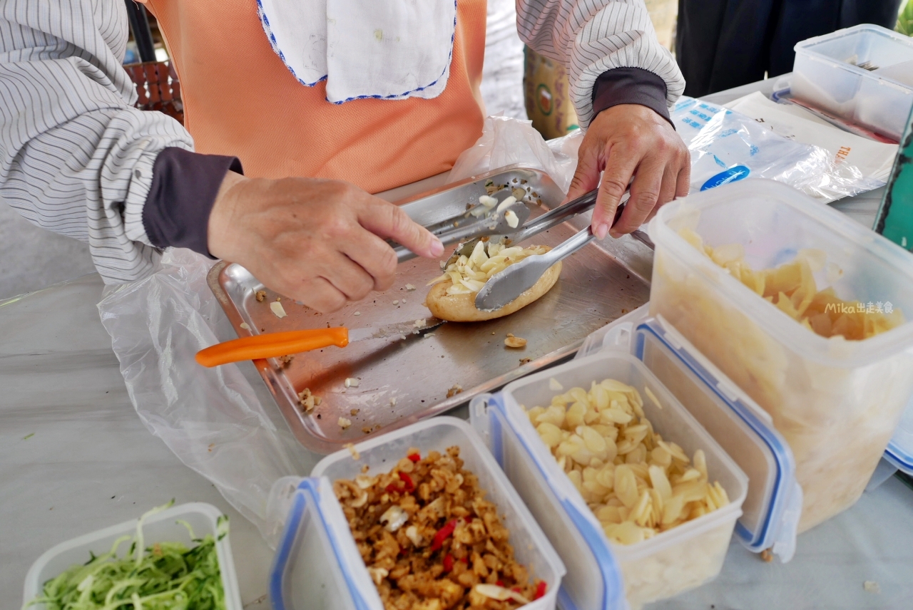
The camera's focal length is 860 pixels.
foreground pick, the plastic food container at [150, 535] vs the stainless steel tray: The plastic food container
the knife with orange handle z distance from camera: 624 mm
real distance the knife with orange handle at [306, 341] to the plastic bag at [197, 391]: 87 mm
